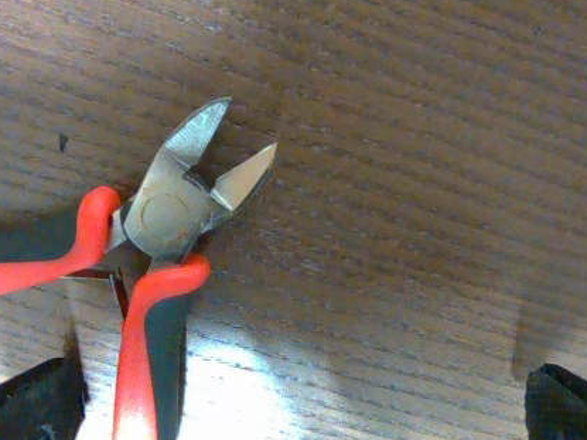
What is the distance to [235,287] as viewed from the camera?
0.10 metres

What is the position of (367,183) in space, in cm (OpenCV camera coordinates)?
(1.4, -0.7, 9.0)

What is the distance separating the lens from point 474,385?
4.04 inches

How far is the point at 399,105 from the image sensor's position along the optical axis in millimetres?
86

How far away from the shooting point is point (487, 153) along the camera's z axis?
8.9 cm

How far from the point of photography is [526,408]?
0.311ft

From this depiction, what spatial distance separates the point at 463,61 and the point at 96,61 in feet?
0.22

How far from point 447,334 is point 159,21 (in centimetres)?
8.5

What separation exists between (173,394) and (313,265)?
40 millimetres

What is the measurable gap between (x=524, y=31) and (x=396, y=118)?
28 millimetres

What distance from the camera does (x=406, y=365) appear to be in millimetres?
101

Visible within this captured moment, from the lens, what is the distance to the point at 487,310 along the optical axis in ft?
0.32

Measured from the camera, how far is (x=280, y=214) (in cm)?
9.1

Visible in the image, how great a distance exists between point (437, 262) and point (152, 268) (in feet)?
0.19

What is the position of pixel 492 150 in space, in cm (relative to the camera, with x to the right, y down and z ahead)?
(3.9, -1.4, 8.9)

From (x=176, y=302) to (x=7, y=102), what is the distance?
4.8cm

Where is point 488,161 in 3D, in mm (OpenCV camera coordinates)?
(38, -11, 89)

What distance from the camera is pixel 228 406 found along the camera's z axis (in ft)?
0.34
